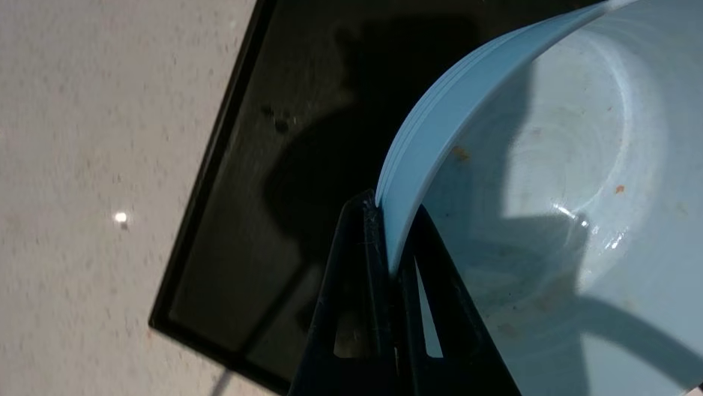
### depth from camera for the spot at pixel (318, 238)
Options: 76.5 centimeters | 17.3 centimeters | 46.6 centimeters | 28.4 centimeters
28.4 centimeters

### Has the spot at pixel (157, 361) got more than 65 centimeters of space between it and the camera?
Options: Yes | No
No

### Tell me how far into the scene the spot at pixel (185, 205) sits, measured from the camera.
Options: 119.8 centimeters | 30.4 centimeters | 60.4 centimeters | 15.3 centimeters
30.4 centimeters

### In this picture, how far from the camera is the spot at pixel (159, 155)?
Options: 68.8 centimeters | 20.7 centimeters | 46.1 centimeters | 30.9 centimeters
30.9 centimeters

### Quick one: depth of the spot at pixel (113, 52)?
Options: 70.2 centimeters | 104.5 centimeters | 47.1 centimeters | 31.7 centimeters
31.7 centimeters

